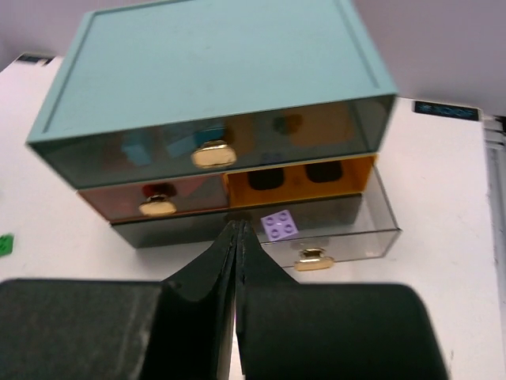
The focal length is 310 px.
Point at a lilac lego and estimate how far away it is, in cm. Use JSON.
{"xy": [278, 225], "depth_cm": 34.5}
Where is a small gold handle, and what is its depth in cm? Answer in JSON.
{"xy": [215, 153], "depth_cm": 28.6}
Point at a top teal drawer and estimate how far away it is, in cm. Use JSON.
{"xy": [152, 77], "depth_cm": 30.9}
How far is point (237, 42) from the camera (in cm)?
32.9
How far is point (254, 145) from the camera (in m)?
0.301
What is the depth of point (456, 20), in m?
0.469
